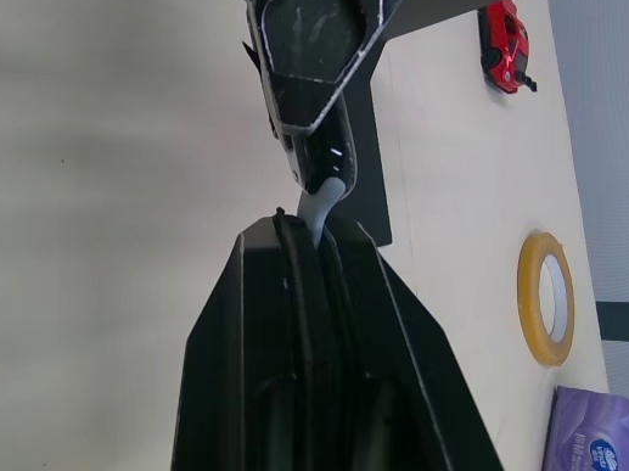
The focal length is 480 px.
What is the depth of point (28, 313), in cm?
13.1
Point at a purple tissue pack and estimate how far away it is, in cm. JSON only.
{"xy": [593, 425], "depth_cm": 37.7}
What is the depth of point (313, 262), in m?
0.071
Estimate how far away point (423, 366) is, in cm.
6.0
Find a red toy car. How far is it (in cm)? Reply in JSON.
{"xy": [504, 33], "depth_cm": 40.3}
